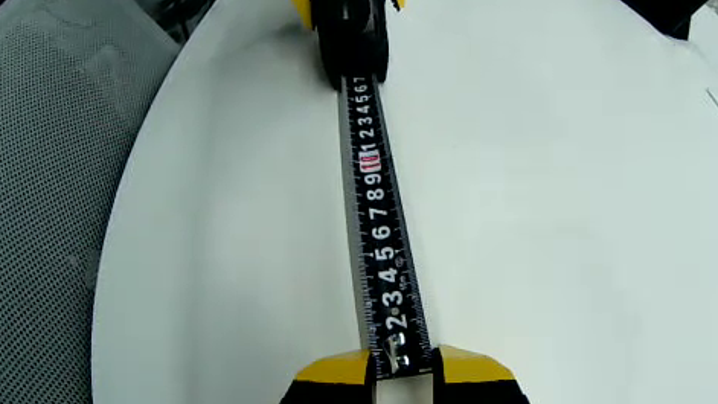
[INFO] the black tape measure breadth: 0.02 metres
